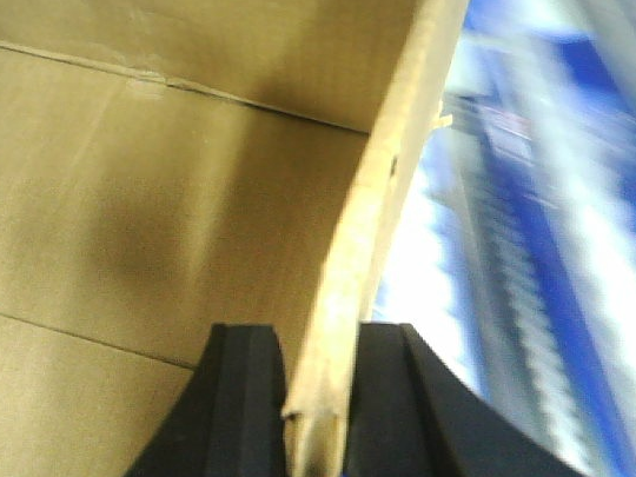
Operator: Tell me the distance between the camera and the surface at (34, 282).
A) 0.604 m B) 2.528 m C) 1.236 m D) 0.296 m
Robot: D
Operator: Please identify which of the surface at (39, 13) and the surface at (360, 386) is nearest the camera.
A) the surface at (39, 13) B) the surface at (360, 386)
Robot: B
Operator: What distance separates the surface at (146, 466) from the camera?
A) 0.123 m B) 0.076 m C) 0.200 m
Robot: B
